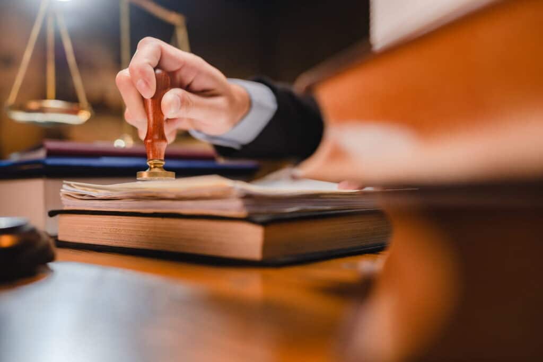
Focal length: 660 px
the closed book at x=224, y=219–point x=500, y=104 distance ... 250 mm
the closed book at x=224, y=219 range from camera ... 542 mm
point x=244, y=214 observed depth ... 532 mm
true distance point x=410, y=69 to point x=244, y=214 ... 200 mm
